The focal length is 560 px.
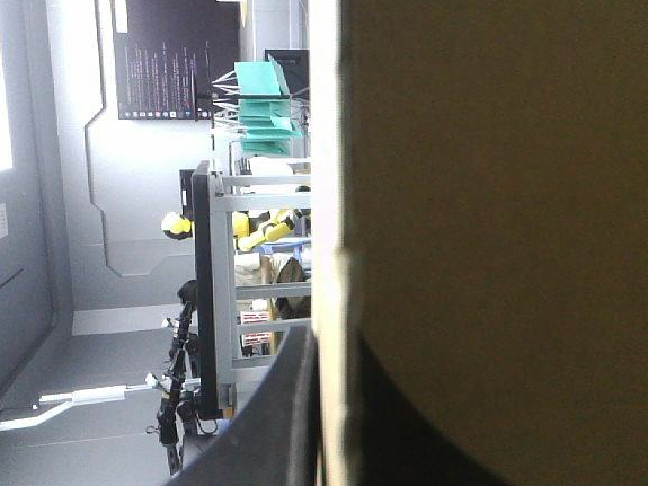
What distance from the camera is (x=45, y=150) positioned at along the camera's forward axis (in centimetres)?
529.3

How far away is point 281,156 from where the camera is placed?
345.6cm

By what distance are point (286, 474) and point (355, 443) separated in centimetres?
1.2

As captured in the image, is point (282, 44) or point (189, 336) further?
point (282, 44)

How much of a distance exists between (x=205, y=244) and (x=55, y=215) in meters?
4.438

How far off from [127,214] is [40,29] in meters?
1.858

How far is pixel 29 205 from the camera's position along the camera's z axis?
5145 millimetres

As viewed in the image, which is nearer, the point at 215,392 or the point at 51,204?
the point at 215,392

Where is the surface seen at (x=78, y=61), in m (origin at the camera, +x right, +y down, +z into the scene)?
(-2.298, -1.702, 5.172)

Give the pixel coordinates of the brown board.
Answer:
[504, 202]

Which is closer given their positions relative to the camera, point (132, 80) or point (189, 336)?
point (189, 336)

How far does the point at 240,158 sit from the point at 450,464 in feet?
11.725

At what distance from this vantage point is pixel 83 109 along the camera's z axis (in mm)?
5286

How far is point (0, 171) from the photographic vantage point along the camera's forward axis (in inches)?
181.87

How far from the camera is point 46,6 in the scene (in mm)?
5026

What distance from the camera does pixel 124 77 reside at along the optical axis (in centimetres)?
517.2

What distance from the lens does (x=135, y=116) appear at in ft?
17.323

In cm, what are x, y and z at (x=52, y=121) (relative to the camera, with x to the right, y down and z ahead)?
(-257.1, -115.7, 525.6)
